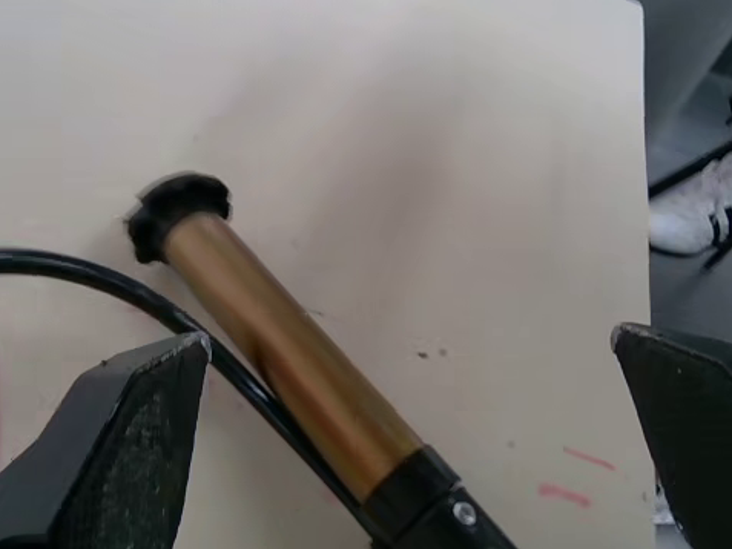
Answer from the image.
nearer the camera, the spot at [428, 493] or the spot at [316, 160]: spot at [428, 493]
dist the spot at [137, 378] to the spot at [164, 364] (mm): 8
farthest of the spot at [602, 517] and the spot at [164, 364]: spot at [602, 517]
the spot at [631, 353] observed depth (mm): 99
the spot at [611, 486] distance from lens (mm): 222
spatial distance the spot at [428, 493] to the spot at [611, 486] (mm): 90
distance from the spot at [631, 353] to the spot at [316, 160] (mm): 235
estimated depth of the spot at [137, 378] (mm): 75
